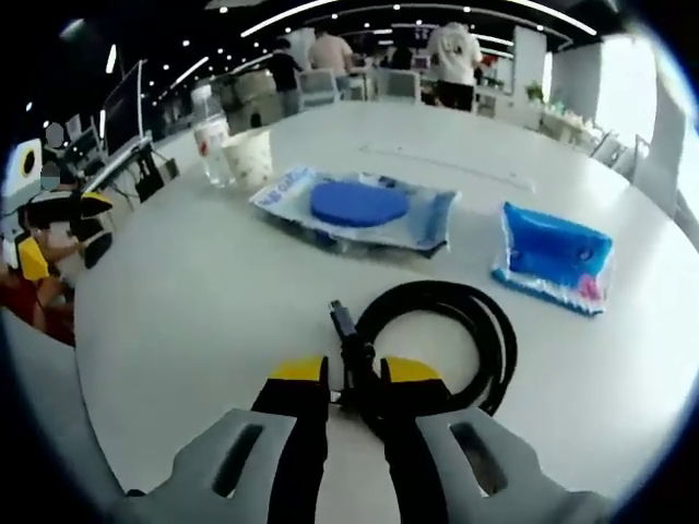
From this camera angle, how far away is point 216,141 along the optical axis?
10.79 inches

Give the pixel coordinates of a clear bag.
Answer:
(359,205)

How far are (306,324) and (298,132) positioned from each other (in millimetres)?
520

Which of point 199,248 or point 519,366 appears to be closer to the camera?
point 519,366

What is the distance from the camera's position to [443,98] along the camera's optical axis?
6.138 feet

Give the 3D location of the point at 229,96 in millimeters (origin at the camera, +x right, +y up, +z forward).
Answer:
(-2566, 3330, 3408)

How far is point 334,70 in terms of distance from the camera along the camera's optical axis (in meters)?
2.193

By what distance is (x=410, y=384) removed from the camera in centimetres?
7.6

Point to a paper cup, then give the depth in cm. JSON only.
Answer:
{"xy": [249, 159], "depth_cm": 25.2}

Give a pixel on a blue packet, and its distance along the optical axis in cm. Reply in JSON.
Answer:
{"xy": [553, 253], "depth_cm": 15.4}

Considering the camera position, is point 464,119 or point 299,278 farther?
point 464,119

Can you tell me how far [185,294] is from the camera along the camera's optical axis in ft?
0.574

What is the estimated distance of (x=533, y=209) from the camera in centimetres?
22.5

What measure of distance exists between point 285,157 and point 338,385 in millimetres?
385

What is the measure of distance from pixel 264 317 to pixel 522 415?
0.616 feet

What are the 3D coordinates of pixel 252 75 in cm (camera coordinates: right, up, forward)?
(-199.6, 358.3, 318.0)

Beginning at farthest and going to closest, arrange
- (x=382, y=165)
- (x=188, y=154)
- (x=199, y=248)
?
(x=188, y=154) → (x=382, y=165) → (x=199, y=248)

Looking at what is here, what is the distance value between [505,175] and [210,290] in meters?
0.411

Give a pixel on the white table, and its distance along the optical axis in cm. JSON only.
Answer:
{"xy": [197, 316], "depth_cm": 15.8}

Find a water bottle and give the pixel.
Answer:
(208, 129)

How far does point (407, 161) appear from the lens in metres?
0.325

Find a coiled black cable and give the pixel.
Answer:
(482, 328)

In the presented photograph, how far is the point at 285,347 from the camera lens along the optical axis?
0.455 feet
